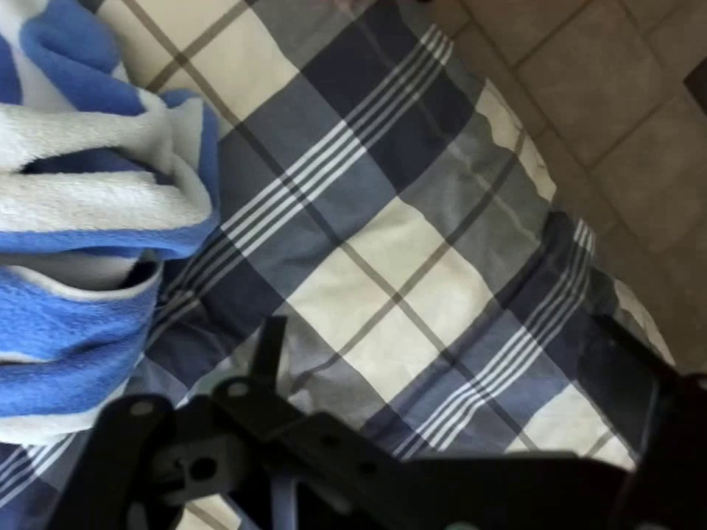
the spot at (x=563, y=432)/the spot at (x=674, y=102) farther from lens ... the spot at (x=674, y=102)
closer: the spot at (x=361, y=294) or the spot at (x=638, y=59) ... the spot at (x=361, y=294)
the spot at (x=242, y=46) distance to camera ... 0.477 m
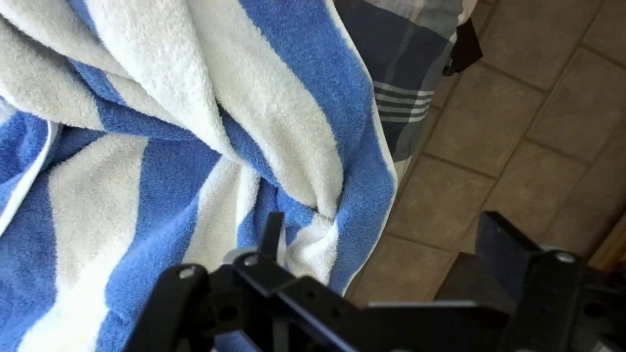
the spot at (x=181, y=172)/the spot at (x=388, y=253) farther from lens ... the spot at (x=388, y=253)
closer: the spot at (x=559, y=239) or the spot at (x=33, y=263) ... the spot at (x=33, y=263)
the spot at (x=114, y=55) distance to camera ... 0.238 m
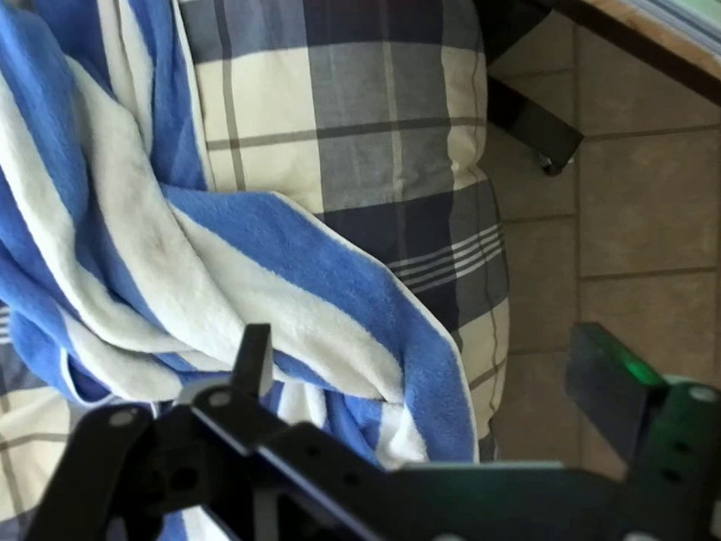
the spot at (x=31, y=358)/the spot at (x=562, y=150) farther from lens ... the spot at (x=562, y=150)
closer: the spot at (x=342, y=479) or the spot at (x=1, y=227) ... the spot at (x=342, y=479)
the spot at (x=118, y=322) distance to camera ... 0.481 m
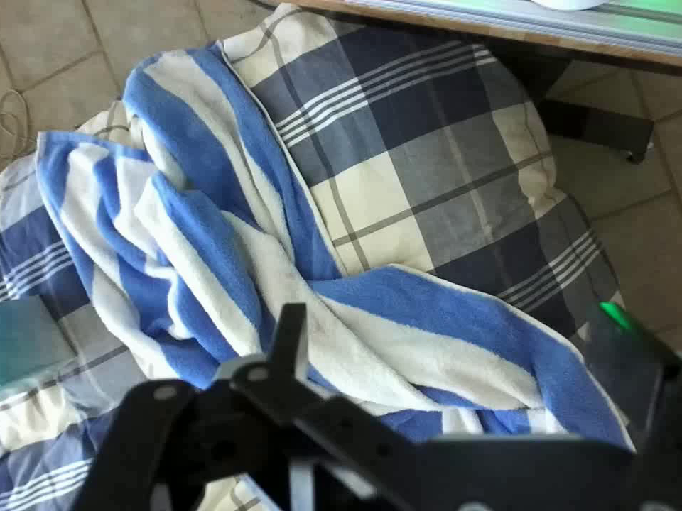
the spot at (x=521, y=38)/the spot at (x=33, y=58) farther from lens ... the spot at (x=33, y=58)
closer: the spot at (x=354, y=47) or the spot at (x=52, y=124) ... the spot at (x=354, y=47)
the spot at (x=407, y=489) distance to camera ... 0.073 m
